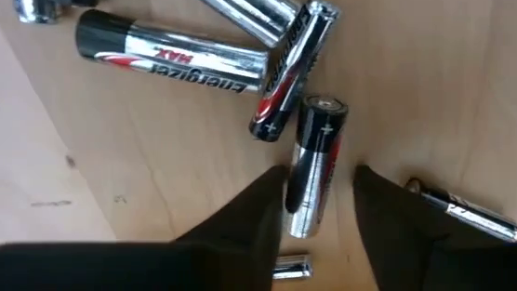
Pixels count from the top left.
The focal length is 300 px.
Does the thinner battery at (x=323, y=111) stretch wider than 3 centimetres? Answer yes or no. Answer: No
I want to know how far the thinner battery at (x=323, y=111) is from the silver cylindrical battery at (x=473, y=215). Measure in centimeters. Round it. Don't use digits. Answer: Seven centimetres
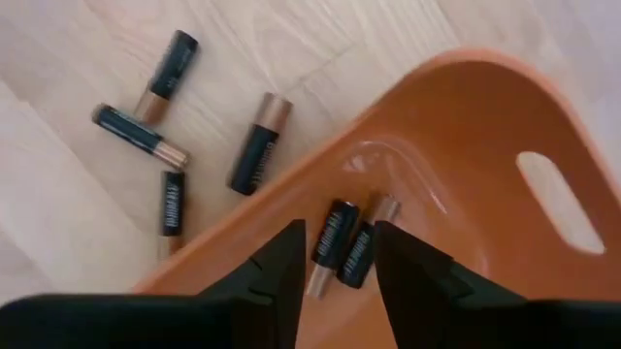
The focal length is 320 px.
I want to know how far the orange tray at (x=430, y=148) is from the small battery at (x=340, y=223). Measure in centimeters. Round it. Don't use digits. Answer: Six centimetres
